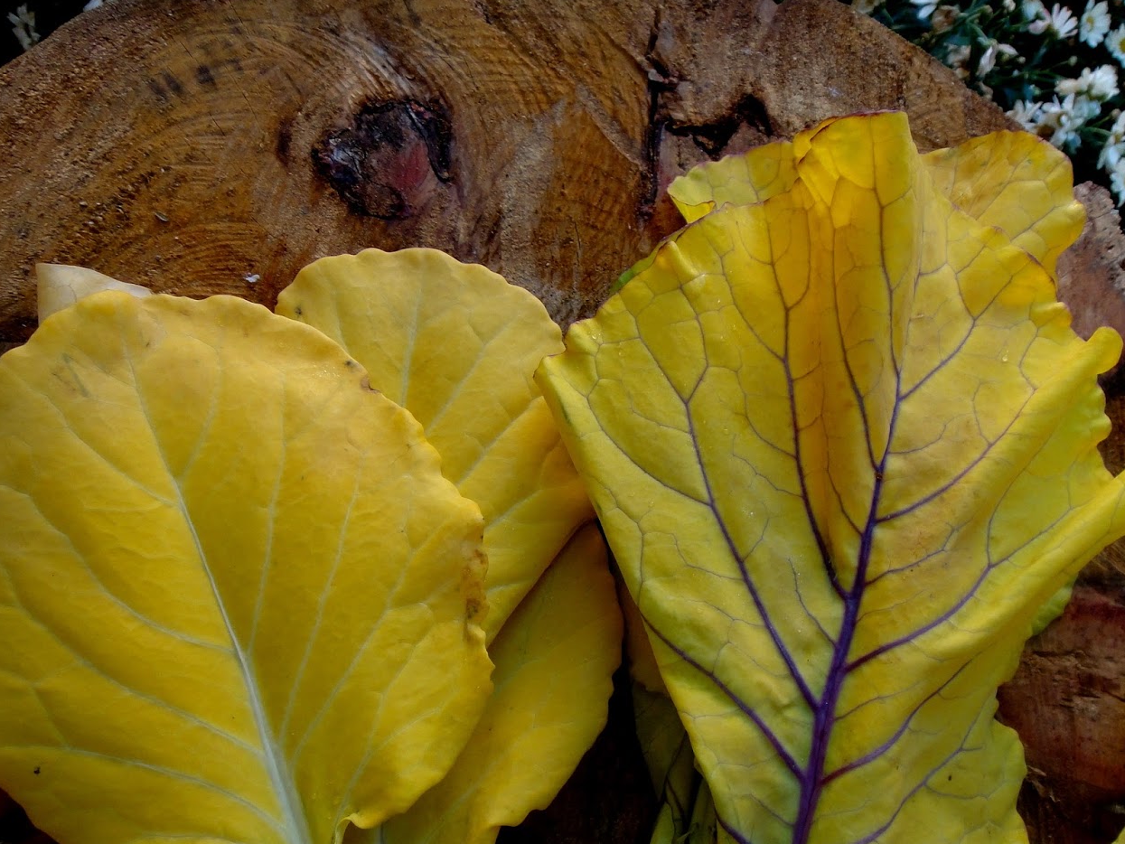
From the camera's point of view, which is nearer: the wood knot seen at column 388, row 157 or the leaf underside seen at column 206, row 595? The leaf underside, it seems.
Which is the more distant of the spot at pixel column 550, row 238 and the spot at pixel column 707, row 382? It would be the spot at pixel column 550, row 238.
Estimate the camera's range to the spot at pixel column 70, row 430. I'd say 380mm.
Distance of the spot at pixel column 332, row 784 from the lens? I'd say 406mm.
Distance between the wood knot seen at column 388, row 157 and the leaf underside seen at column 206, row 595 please Straight line: 174mm.
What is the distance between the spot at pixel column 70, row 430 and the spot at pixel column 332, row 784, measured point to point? Estimated: 134mm.
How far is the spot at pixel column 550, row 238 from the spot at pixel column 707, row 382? 108mm
